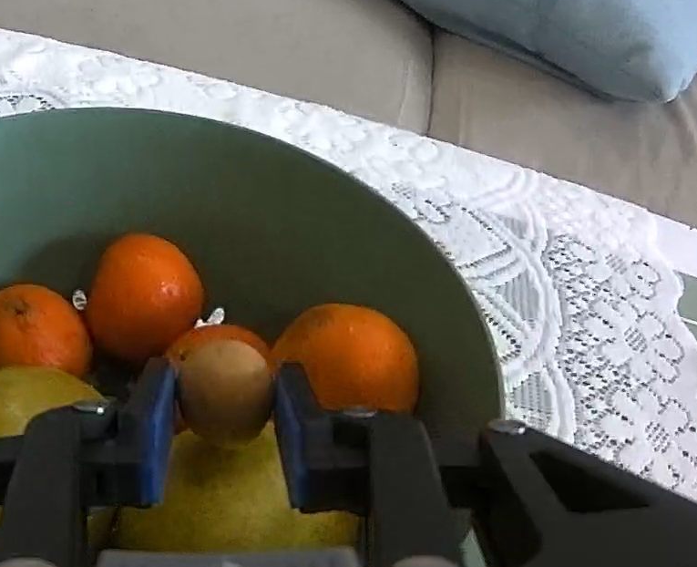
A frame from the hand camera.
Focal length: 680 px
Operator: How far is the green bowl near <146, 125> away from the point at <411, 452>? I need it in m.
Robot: Close to 0.180 metres.
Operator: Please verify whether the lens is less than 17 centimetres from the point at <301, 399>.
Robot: Yes.
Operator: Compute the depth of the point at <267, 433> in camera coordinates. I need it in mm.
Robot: That's 161 millimetres.
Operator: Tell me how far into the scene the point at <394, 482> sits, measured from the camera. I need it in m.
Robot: About 0.081 metres from the camera.
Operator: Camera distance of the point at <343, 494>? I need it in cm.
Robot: Somewhere near 10.1 centimetres.
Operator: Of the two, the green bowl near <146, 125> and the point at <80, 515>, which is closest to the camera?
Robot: The point at <80, 515> is the nearer one.
